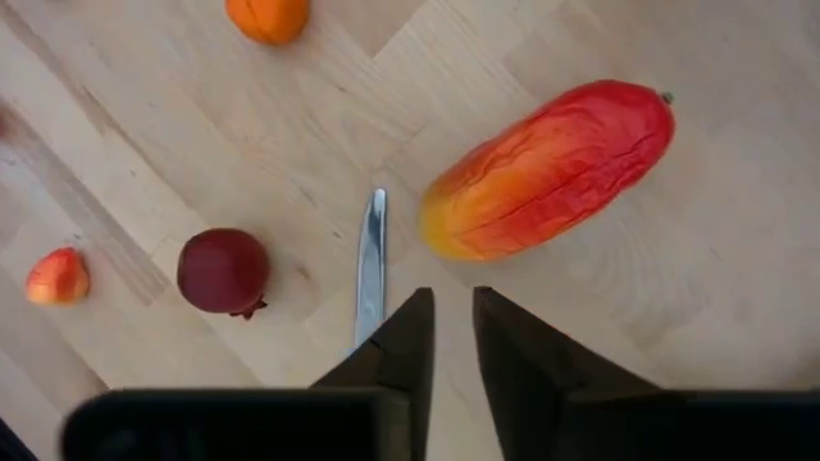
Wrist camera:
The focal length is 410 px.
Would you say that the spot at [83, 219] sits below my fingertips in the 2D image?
no

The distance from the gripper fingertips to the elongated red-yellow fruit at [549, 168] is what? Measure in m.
0.084

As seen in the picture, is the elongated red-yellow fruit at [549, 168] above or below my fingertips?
above

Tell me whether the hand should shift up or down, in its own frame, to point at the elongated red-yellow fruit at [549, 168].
up

